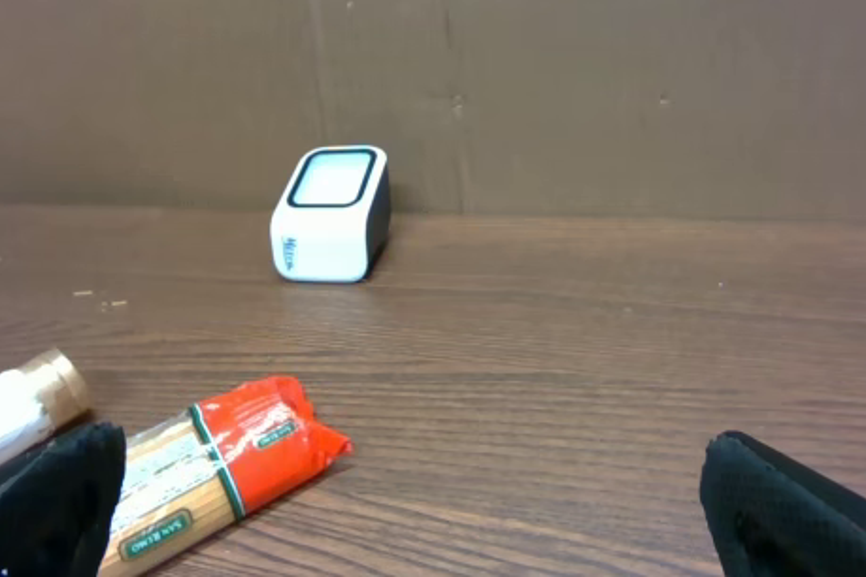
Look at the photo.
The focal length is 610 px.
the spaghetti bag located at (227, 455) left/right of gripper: left
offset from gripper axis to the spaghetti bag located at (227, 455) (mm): 97 left, 164 down
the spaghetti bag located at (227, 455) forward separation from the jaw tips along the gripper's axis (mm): 167
